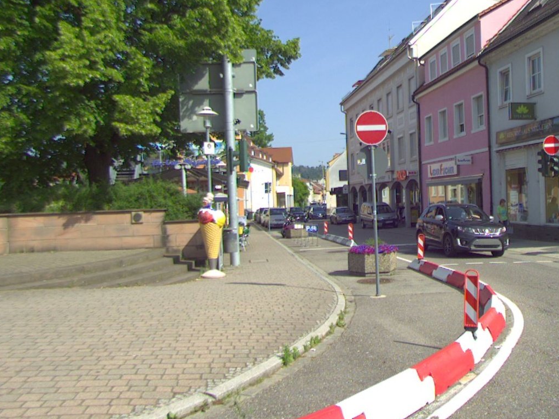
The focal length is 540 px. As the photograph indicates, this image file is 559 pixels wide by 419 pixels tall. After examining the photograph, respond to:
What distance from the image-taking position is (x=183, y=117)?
15961mm

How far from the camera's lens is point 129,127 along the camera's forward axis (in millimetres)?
13073

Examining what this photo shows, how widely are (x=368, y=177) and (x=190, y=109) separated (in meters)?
28.9

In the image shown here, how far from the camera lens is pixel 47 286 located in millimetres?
10246

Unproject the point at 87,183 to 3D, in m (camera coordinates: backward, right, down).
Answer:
(-18.28, -5.99, -0.81)

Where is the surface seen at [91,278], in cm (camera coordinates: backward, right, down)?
(-1094, -350, 126)

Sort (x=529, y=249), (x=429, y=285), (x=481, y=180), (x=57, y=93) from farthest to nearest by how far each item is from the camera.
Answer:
(x=481, y=180), (x=529, y=249), (x=57, y=93), (x=429, y=285)

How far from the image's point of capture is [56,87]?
1356cm

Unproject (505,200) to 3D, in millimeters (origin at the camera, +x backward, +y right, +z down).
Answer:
(-19886, 8699, -348)

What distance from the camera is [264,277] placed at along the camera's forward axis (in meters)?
12.7

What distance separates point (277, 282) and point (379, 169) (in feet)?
96.5

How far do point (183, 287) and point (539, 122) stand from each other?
14.5 metres

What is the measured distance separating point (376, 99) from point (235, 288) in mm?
32722

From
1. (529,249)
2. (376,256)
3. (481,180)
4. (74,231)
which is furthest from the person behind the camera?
(481,180)

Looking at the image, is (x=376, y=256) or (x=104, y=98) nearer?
(x=376, y=256)

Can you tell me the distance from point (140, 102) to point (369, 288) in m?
6.92

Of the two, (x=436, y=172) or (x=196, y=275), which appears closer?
(x=196, y=275)

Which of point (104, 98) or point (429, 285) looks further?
point (104, 98)

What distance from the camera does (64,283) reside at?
10467 millimetres

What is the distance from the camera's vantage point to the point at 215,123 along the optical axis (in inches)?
626

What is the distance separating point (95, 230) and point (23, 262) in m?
2.53

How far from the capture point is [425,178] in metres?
31.1

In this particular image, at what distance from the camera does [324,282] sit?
36.9 feet
